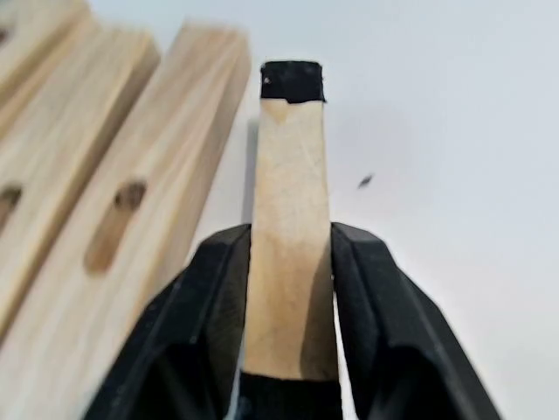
which of the black-tipped crossbar located at (293,176) and the spot at pixel (277,389) does the camera see from farther away -> The black-tipped crossbar located at (293,176) lies farther out.
For this image, is the spot at pixel (236,202) less than 6.7 inches away from the camera? (Y/N) -> Y
What's the distance to the spot at pixel (113,325) from the camera position? -> 3.4 inches from the camera.
Calculate the distance from the black-tipped crossbar located at (293,176) to the spot at pixel (336,228). -> Close to 1.1 inches.
Find the real distance, not the image one, between the spot at pixel (113,325) and the spot at pixel (236,202). -> Around 2.6 inches, point to point.
